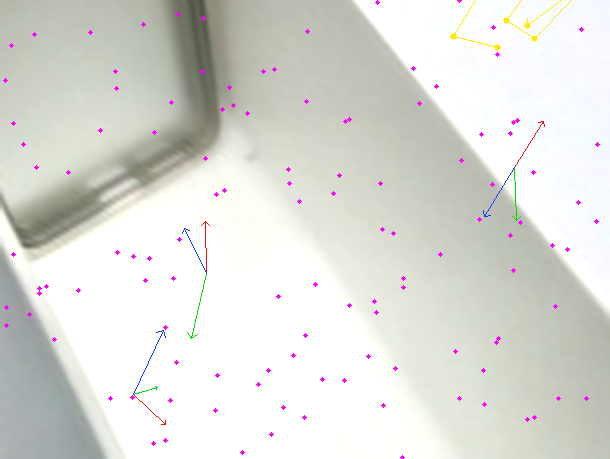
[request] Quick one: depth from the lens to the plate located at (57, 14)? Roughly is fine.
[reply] 18 centimetres
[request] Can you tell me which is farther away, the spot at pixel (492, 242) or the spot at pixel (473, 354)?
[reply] The spot at pixel (473, 354)
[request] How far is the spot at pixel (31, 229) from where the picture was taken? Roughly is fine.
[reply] 22 centimetres
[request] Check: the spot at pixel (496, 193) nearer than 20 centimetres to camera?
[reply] Yes
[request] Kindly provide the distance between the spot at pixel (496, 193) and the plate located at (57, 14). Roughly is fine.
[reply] 12 centimetres
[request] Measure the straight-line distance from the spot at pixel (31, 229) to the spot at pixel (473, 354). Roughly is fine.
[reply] 13 centimetres
